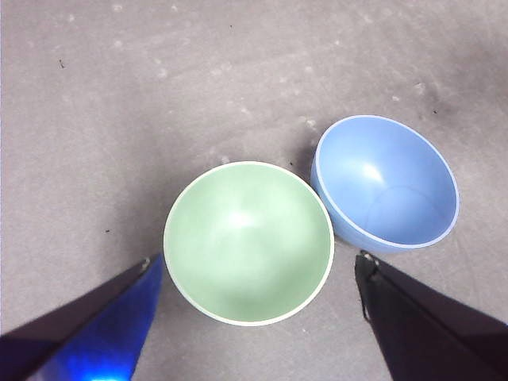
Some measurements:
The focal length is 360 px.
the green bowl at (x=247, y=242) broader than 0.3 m No.
